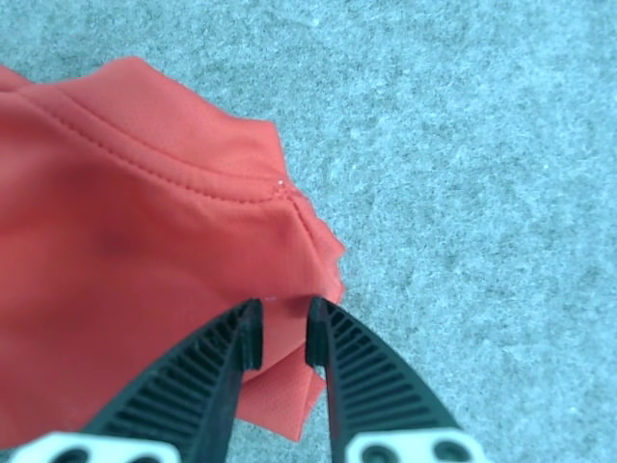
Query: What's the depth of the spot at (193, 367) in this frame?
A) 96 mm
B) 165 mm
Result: A
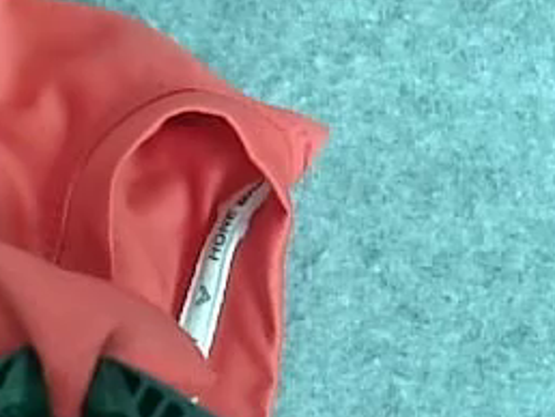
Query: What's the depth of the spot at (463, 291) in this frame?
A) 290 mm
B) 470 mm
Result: A
